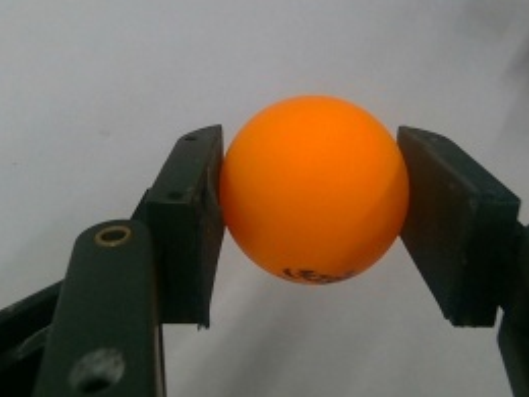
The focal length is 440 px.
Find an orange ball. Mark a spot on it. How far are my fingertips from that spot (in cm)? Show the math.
Where the fingertips would meet: at (304, 164), depth: about 11.2 cm
Orange ball: at (314, 178), depth: about 8.2 cm
Ahead = object depth - fingertip depth = 8.2 - 11.2 = -3.0 cm
Right of the fingertips: about -0.1 cm
Down from the fingertips: about 0.2 cm
Total distance = sqrt(ahead^2 + right^2 + down^2) = sqrt((-3.0)^2 + (-0.1)^2 + 0.2^2) = 3.0 cm
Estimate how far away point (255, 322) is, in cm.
14.9
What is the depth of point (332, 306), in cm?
15.5
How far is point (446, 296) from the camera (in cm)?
8.1
